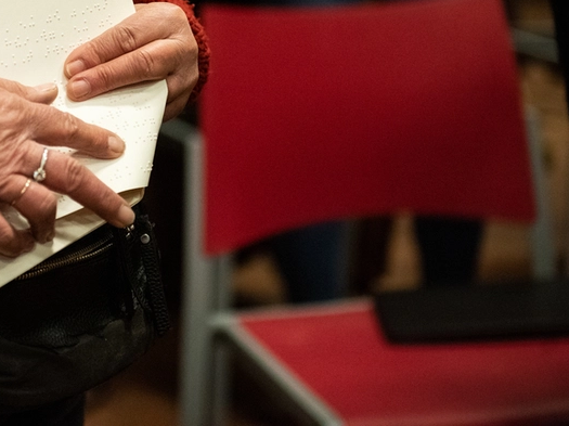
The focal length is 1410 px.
Operator: How long would a straight line from the red chair back at column 360, row 116 to the black bag at column 50, row 327 be?
a: 2.6 feet
b: 5.0 feet
c: 1.3 feet
Robot: a
Operator: Whats the length of the red chair back at column 360, row 116
a: 0.8 feet
b: 1.3 feet
Robot: b
